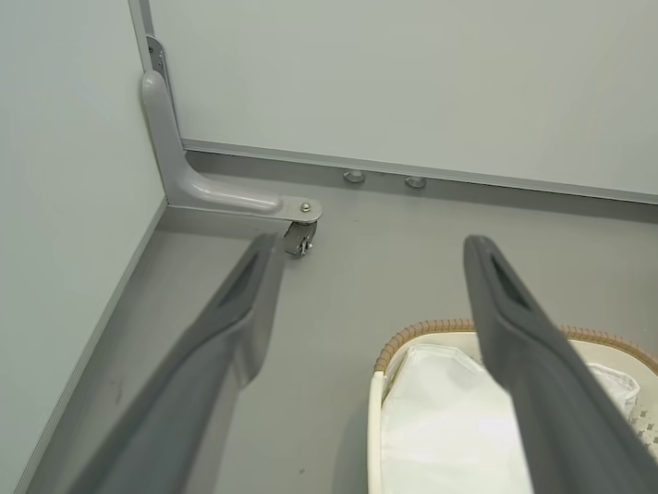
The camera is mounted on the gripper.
Tell me the distance from the camera to point column 196, row 216. Use a full sentence.
In this image, the depth of point column 196, row 216 is roughly 27.0 inches.
Please tell me the depth of point column 401, row 51 as seen from the camera. Use a full sentence.
The distance from the camera to point column 401, row 51 is 22.3 inches.
Along the viewing direction, how far away is point column 24, row 364? Use a full sentence.
Measured from the camera, point column 24, row 364 is 14.3 inches away.
Looking at this photo, what's the depth of point column 305, row 406? Use a full sentence.
Seen from the camera, point column 305, row 406 lies at a depth of 20.2 inches.
Depth reading at point column 70, row 2? Use a full sentence.
Point column 70, row 2 lies at roughly 13.9 inches from the camera.
From where this photo was taken, how far away is point column 433, row 80? Use a full sentence.
Point column 433, row 80 appears at a camera distance of 23.2 inches.
Using depth, how far is point column 305, row 406 from point column 433, row 80? Use a full sentence.
Between point column 305, row 406 and point column 433, row 80, the distance is 17.5 inches.
